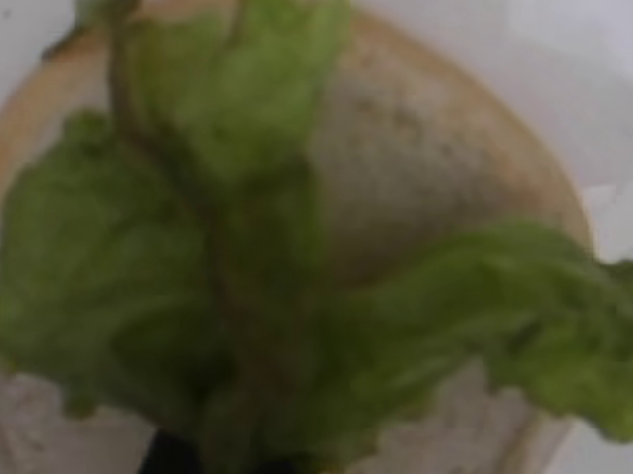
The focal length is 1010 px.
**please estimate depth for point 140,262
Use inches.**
4.3

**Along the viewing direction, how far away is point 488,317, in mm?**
114

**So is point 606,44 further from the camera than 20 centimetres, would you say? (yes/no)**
no

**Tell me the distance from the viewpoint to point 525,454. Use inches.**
5.5

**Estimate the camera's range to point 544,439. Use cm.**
14.0

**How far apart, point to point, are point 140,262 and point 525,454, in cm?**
6.2

